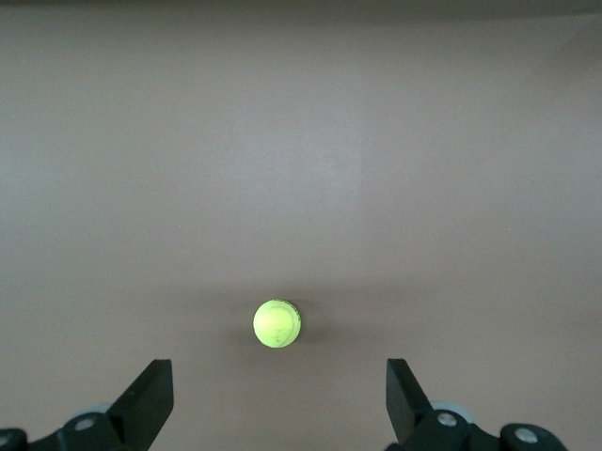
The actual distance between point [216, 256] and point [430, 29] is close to 44.7 centimetres.
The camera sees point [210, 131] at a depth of 52.4 centimetres.
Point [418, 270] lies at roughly 53.5 centimetres from the camera.
